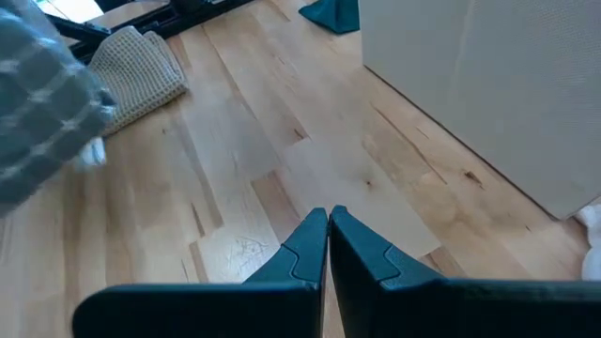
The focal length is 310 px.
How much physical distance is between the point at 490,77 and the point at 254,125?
26.2cm

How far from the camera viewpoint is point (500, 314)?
35 mm

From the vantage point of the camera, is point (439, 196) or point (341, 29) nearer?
point (439, 196)

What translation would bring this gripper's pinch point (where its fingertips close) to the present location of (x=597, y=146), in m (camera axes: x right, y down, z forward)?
(0.194, -0.034, 0.099)

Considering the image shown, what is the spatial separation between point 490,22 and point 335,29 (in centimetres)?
27.5

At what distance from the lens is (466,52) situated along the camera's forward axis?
263mm

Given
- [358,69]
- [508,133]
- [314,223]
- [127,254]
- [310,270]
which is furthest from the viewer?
[358,69]

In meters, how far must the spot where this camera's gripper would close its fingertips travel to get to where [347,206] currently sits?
0.21

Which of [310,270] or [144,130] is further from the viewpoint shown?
[144,130]

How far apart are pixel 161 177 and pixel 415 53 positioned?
328mm

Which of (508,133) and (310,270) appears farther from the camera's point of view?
(508,133)

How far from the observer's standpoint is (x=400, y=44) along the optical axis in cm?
33.4

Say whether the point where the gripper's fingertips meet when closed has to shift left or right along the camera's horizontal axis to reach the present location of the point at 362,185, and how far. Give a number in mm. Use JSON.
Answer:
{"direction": "right", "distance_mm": 55}

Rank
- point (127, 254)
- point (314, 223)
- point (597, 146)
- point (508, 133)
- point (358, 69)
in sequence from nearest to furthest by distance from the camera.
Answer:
point (314, 223), point (597, 146), point (508, 133), point (127, 254), point (358, 69)

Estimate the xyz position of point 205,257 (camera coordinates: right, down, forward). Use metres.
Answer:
(-0.098, 0.089, 0.308)

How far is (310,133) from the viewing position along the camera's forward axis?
372mm

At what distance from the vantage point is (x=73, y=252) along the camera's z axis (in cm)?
33.7

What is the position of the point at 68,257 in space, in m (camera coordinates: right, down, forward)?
(-0.259, 0.098, 0.334)

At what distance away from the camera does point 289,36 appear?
487 mm

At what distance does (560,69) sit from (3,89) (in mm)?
395

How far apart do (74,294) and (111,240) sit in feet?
0.20

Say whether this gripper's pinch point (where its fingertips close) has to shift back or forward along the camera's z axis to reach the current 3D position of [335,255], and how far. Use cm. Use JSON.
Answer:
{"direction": "back", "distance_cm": 2.0}

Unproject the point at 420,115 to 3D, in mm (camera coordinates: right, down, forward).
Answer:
(142, -64, 361)

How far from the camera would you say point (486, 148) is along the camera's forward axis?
30.3 cm

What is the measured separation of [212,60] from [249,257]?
333mm

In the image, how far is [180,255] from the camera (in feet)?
1.03

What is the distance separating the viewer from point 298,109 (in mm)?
398
